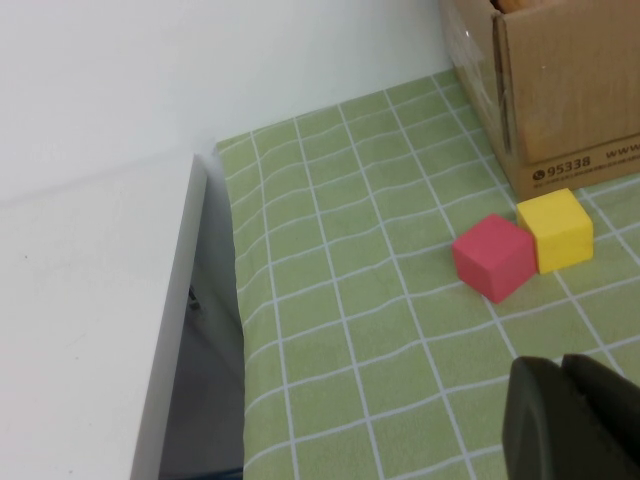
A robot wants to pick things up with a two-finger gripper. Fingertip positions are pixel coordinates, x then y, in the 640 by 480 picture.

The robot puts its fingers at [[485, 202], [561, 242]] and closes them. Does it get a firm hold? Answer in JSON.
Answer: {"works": false, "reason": "finger_hits_object"}

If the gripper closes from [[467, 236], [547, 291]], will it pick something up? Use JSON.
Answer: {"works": true}

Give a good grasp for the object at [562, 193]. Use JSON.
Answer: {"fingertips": [[441, 257], [515, 311]]}

